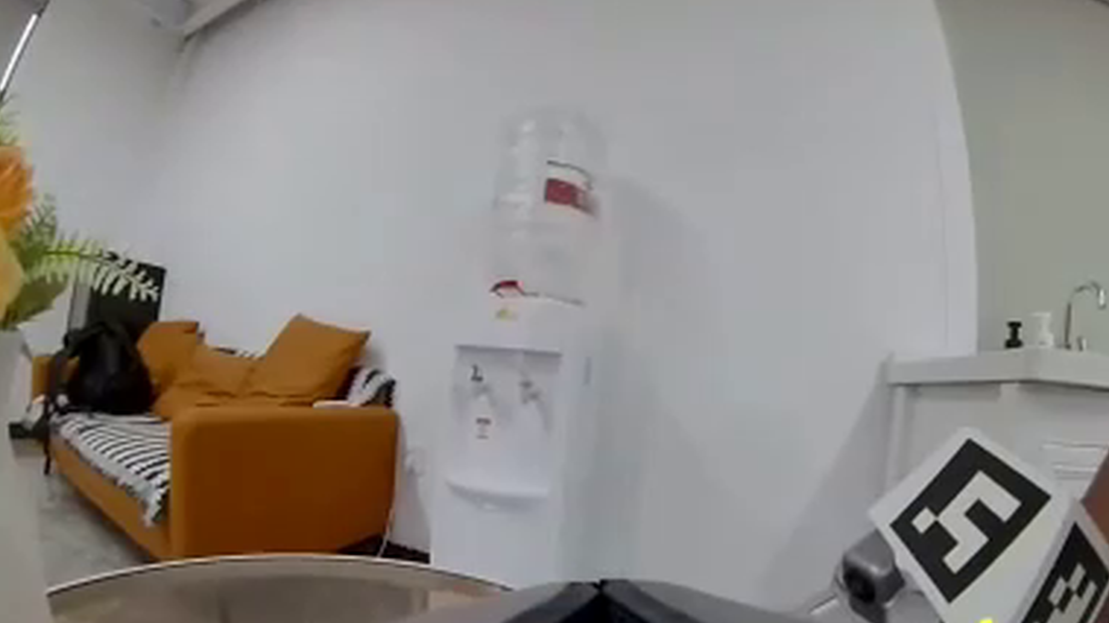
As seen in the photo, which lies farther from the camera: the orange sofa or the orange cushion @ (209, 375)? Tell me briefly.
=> The orange cushion is further away.
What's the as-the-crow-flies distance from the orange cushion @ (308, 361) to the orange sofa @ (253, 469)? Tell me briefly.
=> About 53 centimetres apart.
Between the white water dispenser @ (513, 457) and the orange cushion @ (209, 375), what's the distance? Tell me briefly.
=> Estimated: 142 centimetres.
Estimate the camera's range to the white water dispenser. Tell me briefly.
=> It's roughly 93 centimetres from the lens.
